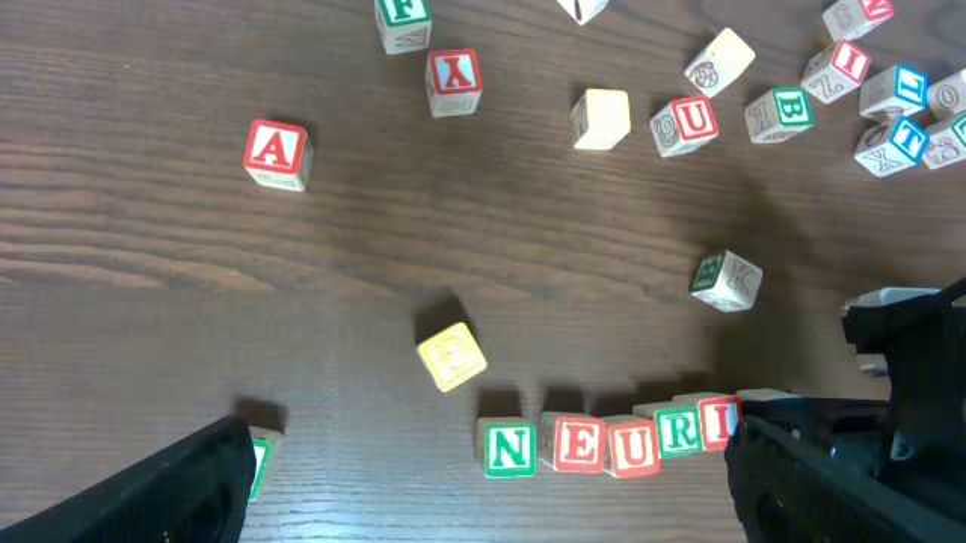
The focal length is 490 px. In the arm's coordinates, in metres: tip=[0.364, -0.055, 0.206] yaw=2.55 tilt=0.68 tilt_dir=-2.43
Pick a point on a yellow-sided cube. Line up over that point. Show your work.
Yellow-sided cube: at (450, 353)
Where the gripper would land: (410, 392)
Offset right in the image: about 0.020 m
Offset up in the image: about 0.023 m
Image right, in the arm's axes = (cos(yaw), sin(yaw)) = (cos(2.55), sin(2.55)) = (-0.830, 0.558)
Image up, in the arm's axes = (-sin(yaw), cos(yaw)) = (-0.558, -0.830)
Move = offset right * image right + offset up * image up = 0.020 * (-0.830, 0.558) + 0.023 * (-0.558, -0.830) = (-0.029, -0.008) m
Goal = tip + move = (0.364, -0.055) + (-0.029, -0.008) = (0.335, -0.063) m
Length of the move = sqrt((-0.029)^2 + (-0.008)^2) = 0.030 m
Already lined up (within 0.02 m)? 0.030 >= 0.02, so no
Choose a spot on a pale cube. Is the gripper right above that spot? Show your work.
Pale cube: at (719, 65)
Where the gripper would land: (410, 392)
Offset right in the image: about 0.208 m
Offset up in the image: about 0.228 m
Image right, in the arm's axes = (cos(yaw), sin(yaw)) = (cos(2.55), sin(2.55)) = (-0.830, 0.558)
Image up, in the arm's axes = (-sin(yaw), cos(yaw)) = (-0.558, -0.830)
Move = offset right * image right + offset up * image up = 0.208 * (-0.830, 0.558) + 0.228 * (-0.558, -0.830) = (-0.300, -0.073) m
Goal = tip + move = (0.364, -0.055) + (-0.300, -0.073) = (0.064, -0.128) m
Length of the move = sqrt((-0.300)^2 + (-0.073)^2) = 0.309 m
Lined up (within 0.02 m)? 0.309 >= 0.02, so no
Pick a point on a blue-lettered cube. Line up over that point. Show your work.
Blue-lettered cube: at (894, 144)
Where the gripper would land: (410, 392)
Offset right in the image: about 0.351 m
Offset up in the image: about 0.182 m
Image right, in the arm's axes = (cos(yaw), sin(yaw)) = (cos(2.55), sin(2.55)) = (-0.830, 0.558)
Image up, in the arm's axes = (-sin(yaw), cos(yaw)) = (-0.558, -0.830)
Move = offset right * image right + offset up * image up = 0.351 * (-0.830, 0.558) + 0.182 * (-0.558, -0.830) = (-0.393, 0.045) m
Goal = tip + move = (0.364, -0.055) + (-0.393, 0.045) = (-0.029, -0.010) m
Length of the move = sqrt((-0.393)^2 + 0.045^2) = 0.396 m
Already lined up (within 0.02 m)? 0.396 >= 0.02, so no
